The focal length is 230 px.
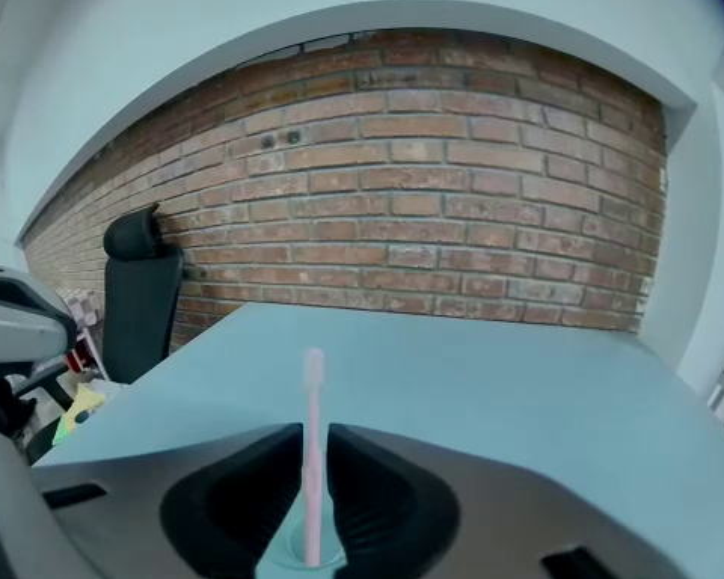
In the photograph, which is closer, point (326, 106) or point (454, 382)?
point (454, 382)

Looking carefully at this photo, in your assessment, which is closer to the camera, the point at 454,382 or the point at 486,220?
the point at 454,382

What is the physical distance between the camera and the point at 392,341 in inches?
17.89

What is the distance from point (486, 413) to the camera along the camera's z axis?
0.28 metres

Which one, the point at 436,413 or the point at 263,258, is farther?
the point at 263,258

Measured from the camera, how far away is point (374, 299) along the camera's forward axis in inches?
22.67

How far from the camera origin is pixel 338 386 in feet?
1.08

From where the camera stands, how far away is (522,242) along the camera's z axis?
0.48 meters

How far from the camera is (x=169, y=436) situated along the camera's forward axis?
0.663 ft

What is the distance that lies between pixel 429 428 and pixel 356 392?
4.50 inches

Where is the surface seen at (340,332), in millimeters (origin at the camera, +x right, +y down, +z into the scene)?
(-46, 93, 482)

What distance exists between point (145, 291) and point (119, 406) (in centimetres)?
44.8

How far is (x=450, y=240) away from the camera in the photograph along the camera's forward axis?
0.51 metres

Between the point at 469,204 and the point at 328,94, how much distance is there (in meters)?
0.40

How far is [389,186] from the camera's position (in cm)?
49.3

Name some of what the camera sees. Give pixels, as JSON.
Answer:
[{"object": "toothbrush", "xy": [311, 391]}]

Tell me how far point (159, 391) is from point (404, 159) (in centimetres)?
66.2

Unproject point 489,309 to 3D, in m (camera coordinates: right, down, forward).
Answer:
(0.314, 0.046, 0.538)
